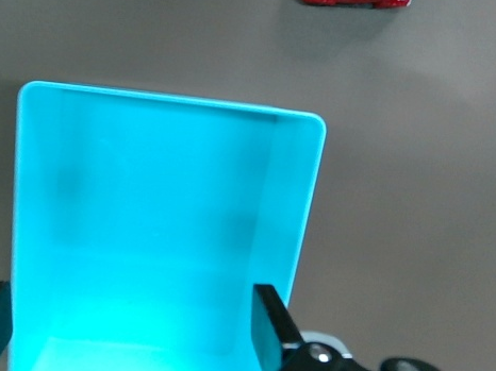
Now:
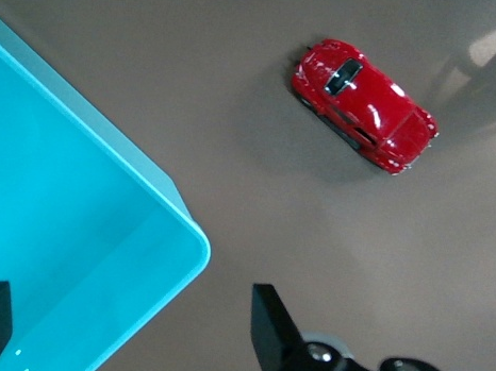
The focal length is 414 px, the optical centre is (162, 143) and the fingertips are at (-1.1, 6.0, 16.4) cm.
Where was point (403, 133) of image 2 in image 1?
out of view
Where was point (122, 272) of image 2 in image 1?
[281, 175]
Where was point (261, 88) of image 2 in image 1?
[286, 16]
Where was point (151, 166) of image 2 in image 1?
[256, 105]
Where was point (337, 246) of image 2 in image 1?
[405, 73]
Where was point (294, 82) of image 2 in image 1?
out of view
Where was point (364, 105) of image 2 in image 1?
out of view
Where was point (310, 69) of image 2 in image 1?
out of view
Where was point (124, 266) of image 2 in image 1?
[279, 171]
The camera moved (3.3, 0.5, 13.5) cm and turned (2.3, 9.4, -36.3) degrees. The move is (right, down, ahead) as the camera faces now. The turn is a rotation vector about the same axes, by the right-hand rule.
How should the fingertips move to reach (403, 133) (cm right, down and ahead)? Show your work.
In image 1: out of view, so can't triangulate
Depth: about 26.4 cm
Right of the camera: about 15.6 cm
Down from the camera: about -0.6 cm
Offset = (right, down, depth) - fingertips = (15.6, -0.6, 26.4) - (-1.1, 6.0, 16.4) = (16.7, -6.6, 10.0) cm
Is that point where the fingertips would close? no
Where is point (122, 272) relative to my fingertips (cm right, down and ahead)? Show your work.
In image 1: (281, 175)
Lens distortion: small
Without the rotation = (281, 175) rotated by (-2.3, -9.4, 36.3) degrees = (169, 232)
Disparity in x = 169 - 122 = 47 px
Pixels from centre = 169 - 162 = 7 px
Depth = (focal length * move right - pixels from centre * move ahead) / disparity = (414 * 3.3 - 7 * 13.5) / 47 = (1366.2 - 94.5) / 47 = 1271.7 / 47 = 27.1 cm
Right of the camera = (x - centre x) * depth / focal length = (122 - 162) * 27.1 / 414 = -2.6 cm
Down from the camera = (y - centre y) * depth / focal length = (272 - 143) * 27.1 / 414 = 8.4 cm
Offset = (right, down, depth) - fingertips = (-2.6, 8.4, 27.1) - (-1.1, 6.0, 16.4) = (-1.5, 2.4, 10.7) cm
Is that point where the fingertips would close? no
